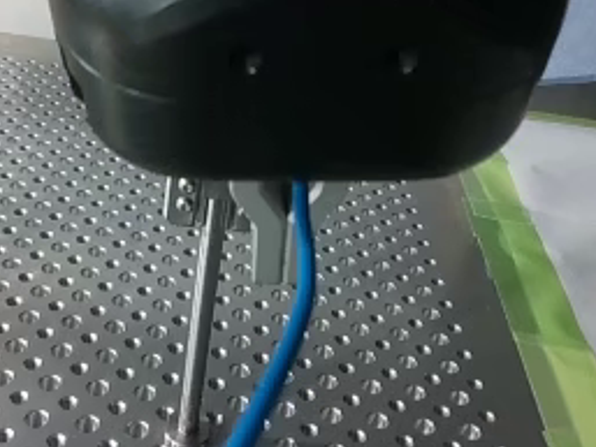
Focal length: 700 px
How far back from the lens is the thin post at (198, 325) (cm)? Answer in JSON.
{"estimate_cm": 24.5}
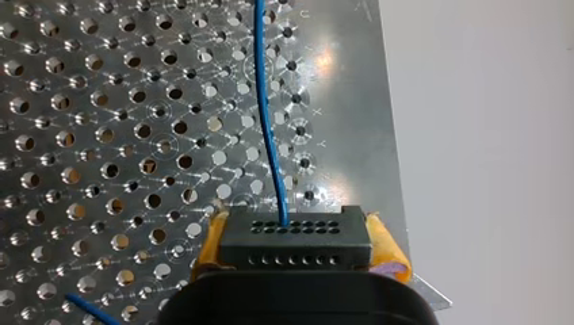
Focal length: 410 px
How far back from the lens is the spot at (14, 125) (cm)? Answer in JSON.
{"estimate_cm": 21.7}
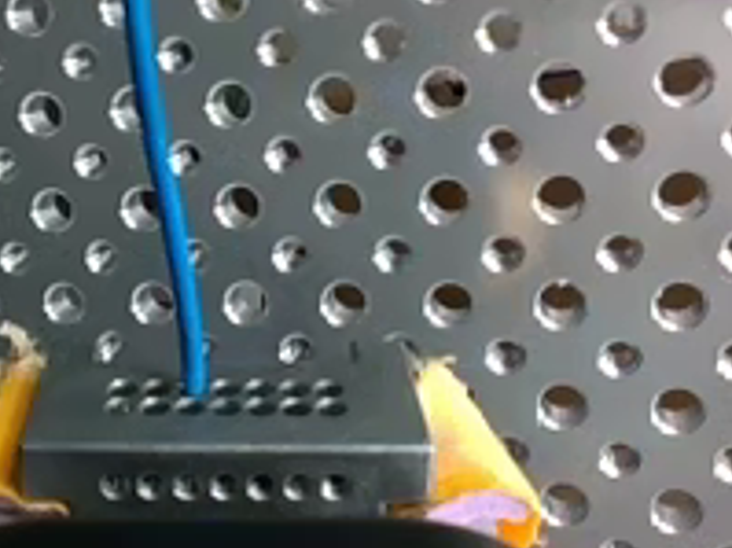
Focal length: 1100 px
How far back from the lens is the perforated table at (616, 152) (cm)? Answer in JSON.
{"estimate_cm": 20.6}
